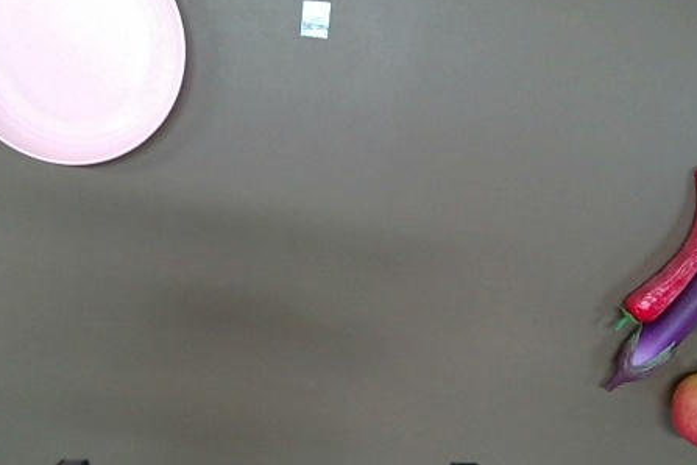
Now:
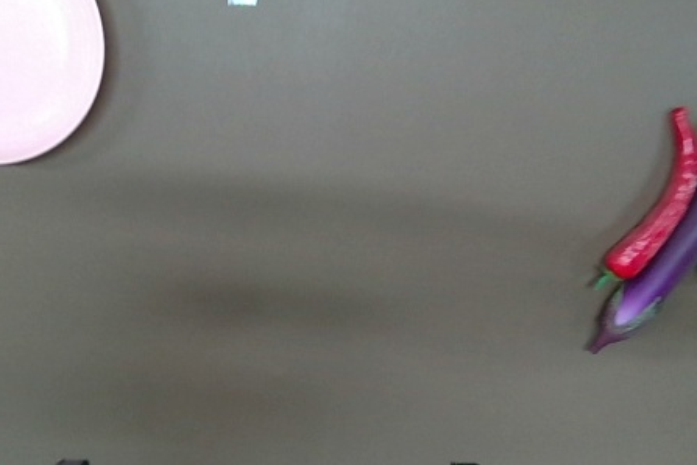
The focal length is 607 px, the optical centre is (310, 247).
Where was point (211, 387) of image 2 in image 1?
[243, 395]
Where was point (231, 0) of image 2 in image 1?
[304, 33]
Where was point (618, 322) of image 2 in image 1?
[634, 362]
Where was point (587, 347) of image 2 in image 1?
[602, 384]
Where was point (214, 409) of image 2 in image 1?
[243, 417]
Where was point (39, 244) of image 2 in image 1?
[96, 243]
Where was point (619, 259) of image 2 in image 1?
[640, 303]
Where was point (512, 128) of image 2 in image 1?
[549, 173]
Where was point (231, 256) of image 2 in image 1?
[277, 270]
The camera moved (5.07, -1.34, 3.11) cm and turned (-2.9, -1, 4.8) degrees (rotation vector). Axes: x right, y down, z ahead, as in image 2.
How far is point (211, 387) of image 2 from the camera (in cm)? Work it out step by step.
Same point in image 1: (243, 395)
Lens distortion: small
Without the rotation = (243, 395) rotated by (2.9, 1, -4.8) degrees = (266, 367)
Disparity in x = 266 − 211 = 55 px
Pixels from centre = 266 − 310 = -44 px
Depth = (focal length × move right − pixels from centre × move ahead) / disparity = (607 × 5.07 − (-44) × 3.11) / 55 = (3077.49 − (-136.84)) / 55 = 3214.33 / 55 = 58.4 cm
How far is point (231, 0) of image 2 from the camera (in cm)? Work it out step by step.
Same point in image 1: (304, 33)
Lens distortion: small
Without the rotation = (304, 33) rotated by (2.9, 1, -4.8) degrees = (295, -1)
Disparity in x = 295 − 231 = 64 px
Pixels from centre = 295 − 310 = -15 px
Depth = (focal length × move right − pixels from centre × move ahead) / disparity = (607 × 5.07 − (-15) × 3.11) / 64 = (3077.49 − (-46.65)) / 64 = 3124.14 / 64 = 48.8 cm
